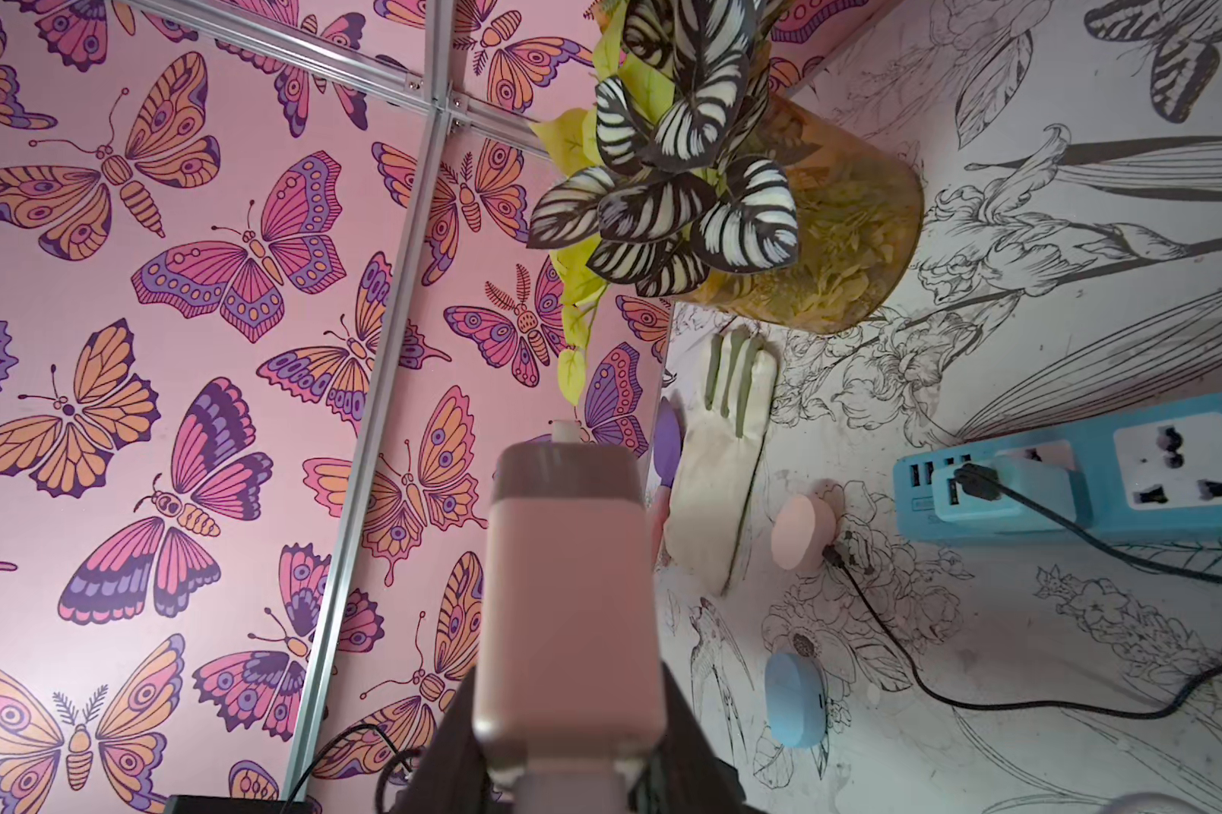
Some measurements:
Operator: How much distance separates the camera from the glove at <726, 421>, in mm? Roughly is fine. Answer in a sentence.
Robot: The camera is separated from the glove at <726, 421> by 551 millimeters.
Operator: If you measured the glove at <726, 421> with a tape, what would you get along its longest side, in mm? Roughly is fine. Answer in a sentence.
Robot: The overall length of the glove at <726, 421> works out to 246 millimeters.
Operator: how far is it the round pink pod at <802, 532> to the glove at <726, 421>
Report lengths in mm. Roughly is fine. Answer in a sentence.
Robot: A string stretched from the round pink pod at <802, 532> to the glove at <726, 421> would measure 171 millimeters.
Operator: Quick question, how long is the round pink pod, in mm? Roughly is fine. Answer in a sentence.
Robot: A ruler laid along the round pink pod would read about 59 millimeters.
